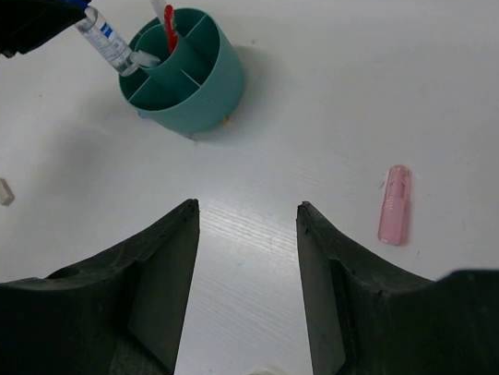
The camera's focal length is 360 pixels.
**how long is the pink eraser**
0.086 meters

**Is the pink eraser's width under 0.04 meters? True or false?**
True

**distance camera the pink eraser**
0.384 meters

